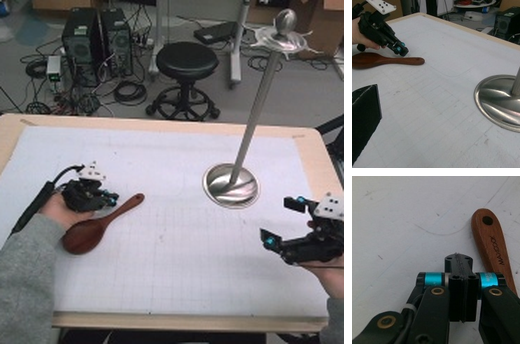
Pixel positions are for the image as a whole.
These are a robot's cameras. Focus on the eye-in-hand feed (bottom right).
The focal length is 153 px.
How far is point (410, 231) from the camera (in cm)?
13.7
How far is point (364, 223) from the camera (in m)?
0.140
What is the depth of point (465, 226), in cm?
14.1
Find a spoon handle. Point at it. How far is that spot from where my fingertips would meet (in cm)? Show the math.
Where the fingertips would meet: pixel (455, 269), depth ≈ 11.4 cm
Spoon handle: pixel (493, 244), depth ≈ 12.0 cm
Forward = object depth - fingertip depth = 12.0 - 11.4 = 0.6 cm
Right of the fingertips ≈ 3.1 cm
Down from the fingertips ≈ -1.9 cm
Distance = sqrt(forward^2 + right^2 + down^2) = sqrt(0.6^2 + 3.1^2 + (-1.9)^2) = 3.7 cm
